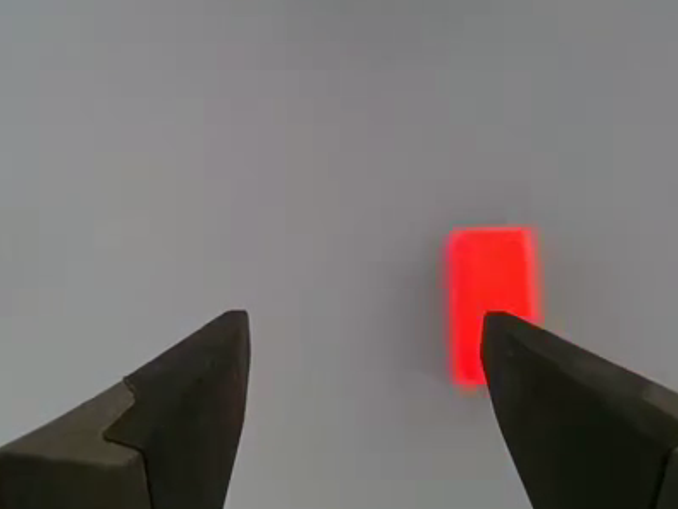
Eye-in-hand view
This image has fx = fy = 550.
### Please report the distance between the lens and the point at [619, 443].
6.7 cm

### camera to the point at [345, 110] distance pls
26.5 cm

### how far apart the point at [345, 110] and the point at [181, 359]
20.4 cm

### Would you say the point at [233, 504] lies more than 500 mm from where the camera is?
no

